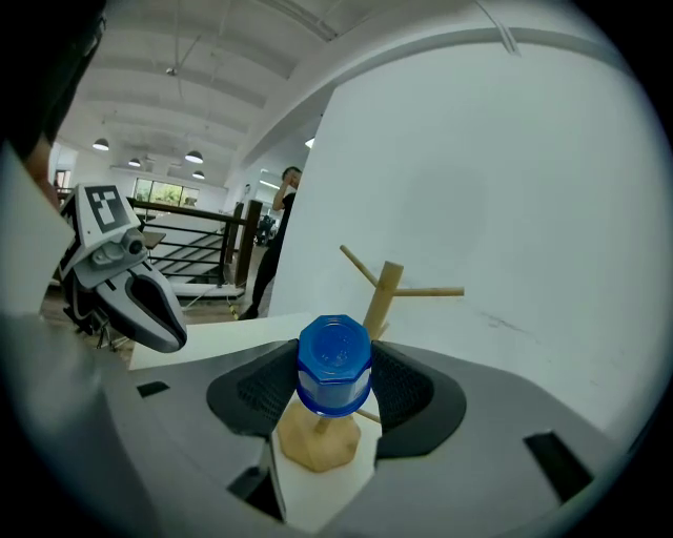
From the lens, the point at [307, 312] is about 27 in away.
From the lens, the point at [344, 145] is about 25 in away.
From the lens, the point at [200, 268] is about 85 in away.
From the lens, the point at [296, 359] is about 4 in away.
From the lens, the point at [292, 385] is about 3 in away.
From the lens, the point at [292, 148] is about 133 in away.
